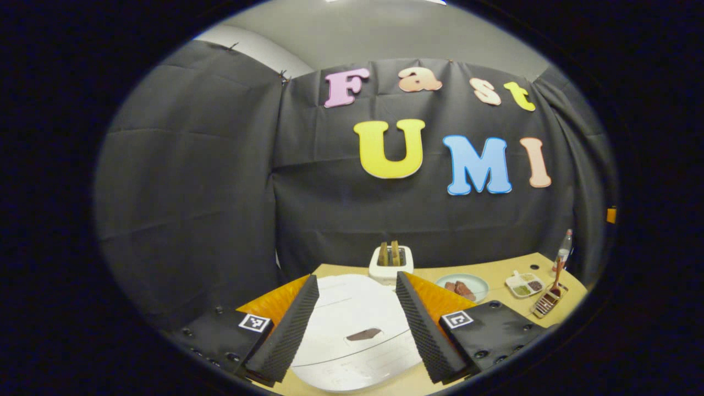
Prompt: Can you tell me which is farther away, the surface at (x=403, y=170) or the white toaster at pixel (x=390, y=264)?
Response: the surface at (x=403, y=170)

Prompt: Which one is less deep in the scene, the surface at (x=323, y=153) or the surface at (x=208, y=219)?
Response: the surface at (x=208, y=219)

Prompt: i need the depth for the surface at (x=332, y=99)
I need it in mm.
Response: 935 millimeters

